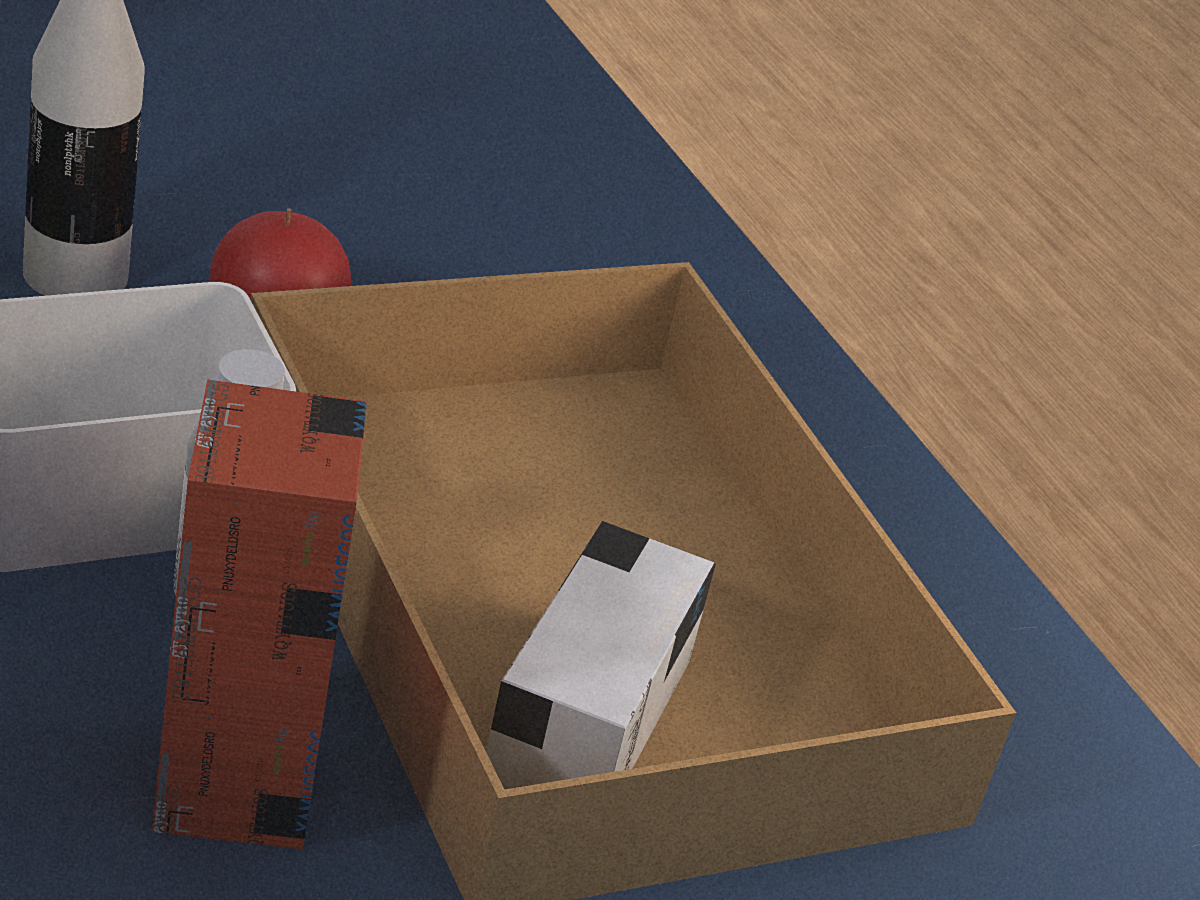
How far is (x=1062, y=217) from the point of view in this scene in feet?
9.78

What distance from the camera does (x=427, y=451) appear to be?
52.32 inches

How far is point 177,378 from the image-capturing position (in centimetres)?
130.0

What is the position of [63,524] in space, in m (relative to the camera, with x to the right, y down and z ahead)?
(-0.263, 0.036, 1.190)

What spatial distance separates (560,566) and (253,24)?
1.942ft

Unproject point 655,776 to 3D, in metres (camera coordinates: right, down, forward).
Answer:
(0.024, 0.142, 1.057)

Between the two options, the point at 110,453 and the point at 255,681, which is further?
the point at 110,453

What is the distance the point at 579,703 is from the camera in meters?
1.09

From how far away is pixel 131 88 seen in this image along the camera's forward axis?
4.329ft

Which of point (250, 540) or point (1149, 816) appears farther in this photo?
point (1149, 816)

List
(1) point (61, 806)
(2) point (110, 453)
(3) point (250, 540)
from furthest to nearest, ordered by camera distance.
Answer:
(2) point (110, 453)
(1) point (61, 806)
(3) point (250, 540)

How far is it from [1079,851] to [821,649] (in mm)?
169

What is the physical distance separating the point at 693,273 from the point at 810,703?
288 millimetres

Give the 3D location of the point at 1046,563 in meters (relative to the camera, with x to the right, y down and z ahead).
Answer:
(0.442, 0.112, 2.408)

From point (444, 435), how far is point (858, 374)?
0.28m

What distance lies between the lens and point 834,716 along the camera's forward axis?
1215 mm

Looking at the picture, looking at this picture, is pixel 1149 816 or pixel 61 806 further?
pixel 1149 816

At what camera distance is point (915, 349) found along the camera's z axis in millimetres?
2680

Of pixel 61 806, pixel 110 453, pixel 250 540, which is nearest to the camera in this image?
pixel 250 540

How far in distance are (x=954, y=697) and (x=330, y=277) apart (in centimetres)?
42.7

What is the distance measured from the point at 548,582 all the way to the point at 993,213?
180.9cm

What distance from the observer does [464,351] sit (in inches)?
53.87

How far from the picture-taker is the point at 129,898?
1.04 m
